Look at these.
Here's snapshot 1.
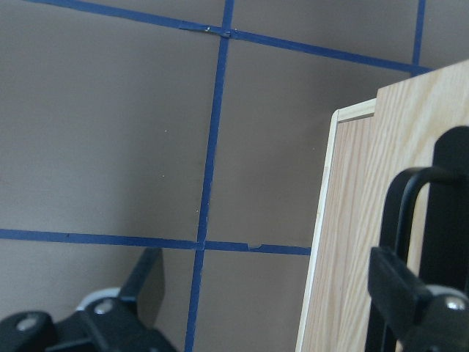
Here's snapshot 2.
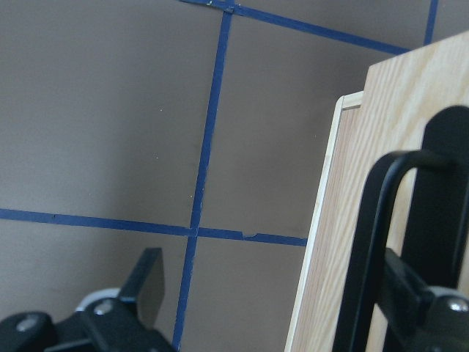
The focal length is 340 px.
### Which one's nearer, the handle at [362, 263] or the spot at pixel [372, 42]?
The handle at [362, 263]

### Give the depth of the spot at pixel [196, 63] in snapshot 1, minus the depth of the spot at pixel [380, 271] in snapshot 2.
23.9 centimetres

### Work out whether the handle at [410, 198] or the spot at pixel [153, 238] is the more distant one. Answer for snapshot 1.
The spot at pixel [153, 238]

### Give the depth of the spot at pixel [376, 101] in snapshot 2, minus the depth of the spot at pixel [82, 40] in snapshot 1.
-9.4 centimetres

